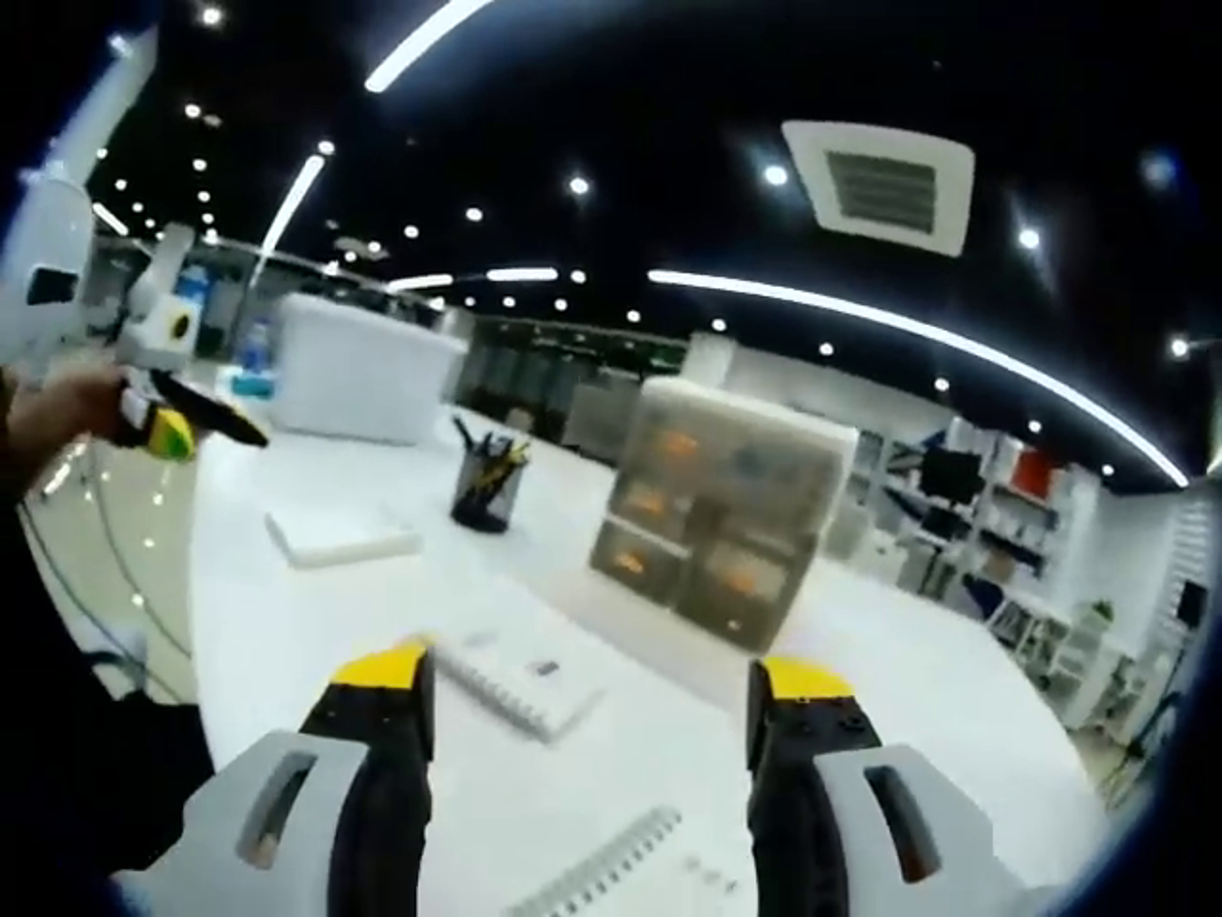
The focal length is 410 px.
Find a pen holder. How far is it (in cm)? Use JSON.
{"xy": [485, 491], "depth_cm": 47.6}
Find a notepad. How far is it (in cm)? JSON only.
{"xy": [316, 535], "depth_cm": 29.0}
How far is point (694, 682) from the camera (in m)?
0.291
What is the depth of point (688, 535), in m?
0.393
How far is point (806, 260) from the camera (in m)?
2.854
